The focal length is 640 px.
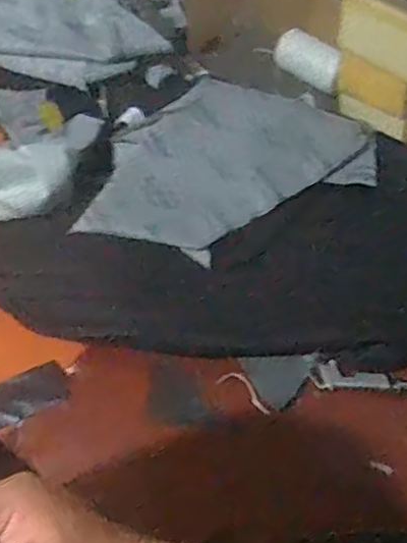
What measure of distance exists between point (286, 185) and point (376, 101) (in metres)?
0.198

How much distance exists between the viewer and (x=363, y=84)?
960mm

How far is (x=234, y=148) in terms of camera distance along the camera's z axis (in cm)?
97.5

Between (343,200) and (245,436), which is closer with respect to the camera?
(245,436)

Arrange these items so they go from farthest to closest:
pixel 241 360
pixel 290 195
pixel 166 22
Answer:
pixel 166 22
pixel 290 195
pixel 241 360

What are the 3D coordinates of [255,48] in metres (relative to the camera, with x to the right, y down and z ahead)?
(0.098, -0.409, 1.164)

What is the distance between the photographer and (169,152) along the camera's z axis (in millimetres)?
1002

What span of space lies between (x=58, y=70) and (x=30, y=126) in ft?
0.342

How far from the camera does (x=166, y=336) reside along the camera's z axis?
89.6 cm

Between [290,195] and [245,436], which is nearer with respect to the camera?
[245,436]

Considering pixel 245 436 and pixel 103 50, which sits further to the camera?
pixel 103 50

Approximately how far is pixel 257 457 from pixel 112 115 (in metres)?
0.571

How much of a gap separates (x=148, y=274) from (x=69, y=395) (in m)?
0.194

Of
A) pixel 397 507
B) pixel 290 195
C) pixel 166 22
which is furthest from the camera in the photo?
pixel 166 22

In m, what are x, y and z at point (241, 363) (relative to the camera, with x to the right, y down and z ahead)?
(0.053, 0.124, 0.864)

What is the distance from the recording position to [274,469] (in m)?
0.829

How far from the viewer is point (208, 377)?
0.870 meters

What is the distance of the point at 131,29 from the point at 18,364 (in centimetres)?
53.8

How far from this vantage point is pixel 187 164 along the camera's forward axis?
3.227ft

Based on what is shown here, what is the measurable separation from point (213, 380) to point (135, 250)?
216mm

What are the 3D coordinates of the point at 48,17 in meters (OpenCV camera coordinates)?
(-0.240, -0.398, 1.032)

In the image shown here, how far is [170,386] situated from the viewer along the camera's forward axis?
0.876 metres

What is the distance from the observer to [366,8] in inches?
33.14
